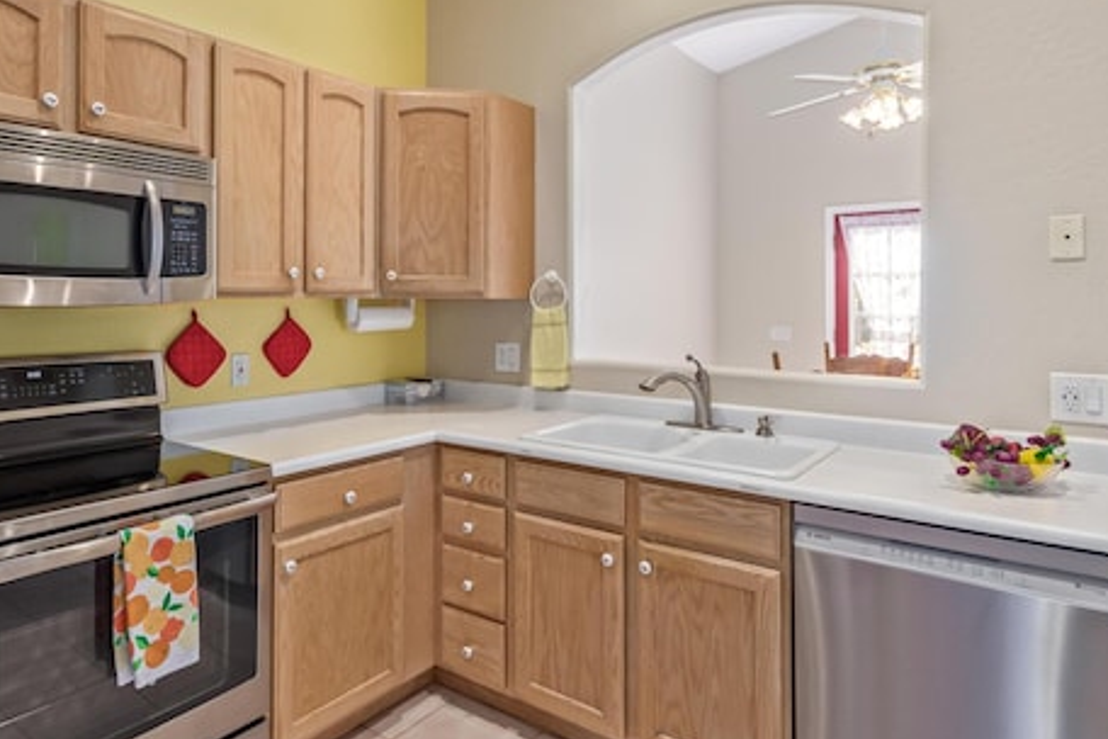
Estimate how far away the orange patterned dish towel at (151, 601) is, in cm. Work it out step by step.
Edges: (153, 521), (157, 682)
Actual size: about 35.1 cm
Size in the image = sqrt((157 - 153)^2 + (682 - 521)^2) = 161 px
Focal length: about 750 px
Distance from the camera = focal length * actual size / size in the image = 750 * 35.1 / 161 = 163.5 cm
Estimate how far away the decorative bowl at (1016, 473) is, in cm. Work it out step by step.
Edges: (955, 473), (1064, 469)
Actual size: about 24.7 cm
Size in the image = sqrt((1064 - 955)^2 + (473 - 469)^2) = 109 px
Distance from the camera = focal length * actual size / size in the image = 750 * 24.7 / 109 = 170.0 cm
